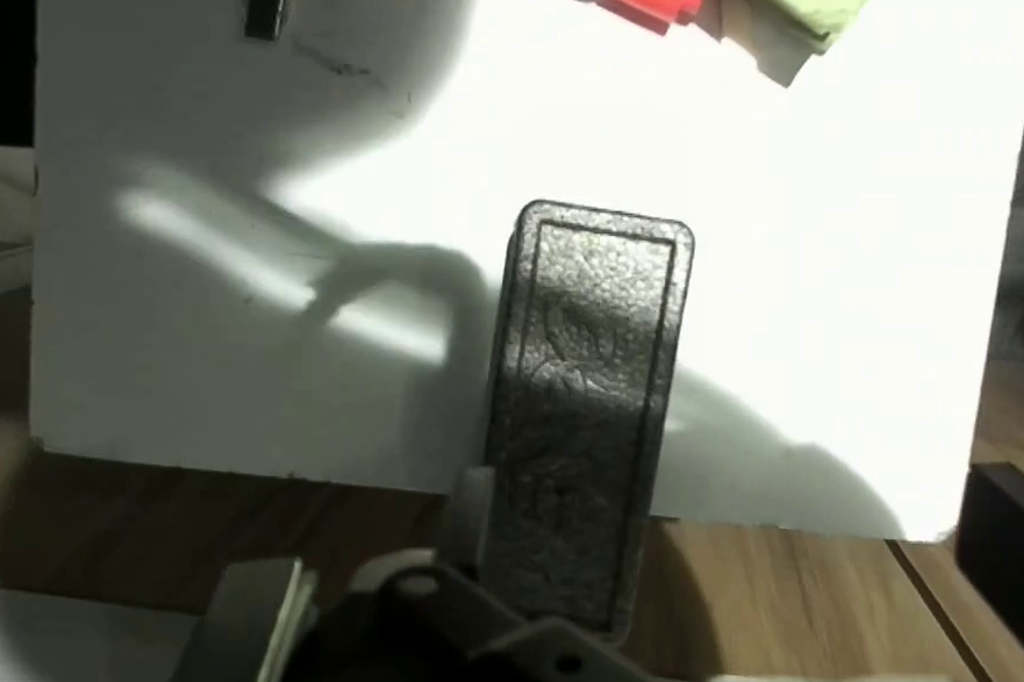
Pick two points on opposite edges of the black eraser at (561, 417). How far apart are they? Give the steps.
Actual size: about 5.0 cm
Endpoints: (490, 405), (663, 434)
Size in pixels = sqrt((663 - 490)^2 + (434 - 405)^2) = 175 px
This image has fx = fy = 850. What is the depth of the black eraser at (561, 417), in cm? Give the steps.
Depth = focal length * actual size / size in pixels = 850 * 5.0 / 175 = 24.3 cm
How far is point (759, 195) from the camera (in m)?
0.256
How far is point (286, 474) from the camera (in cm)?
27.3
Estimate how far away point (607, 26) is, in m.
0.252
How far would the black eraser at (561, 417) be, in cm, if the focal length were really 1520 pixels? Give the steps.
Depth = focal length * actual size / size in pixels = 1520 * 5.0 / 175 = 43.4 cm
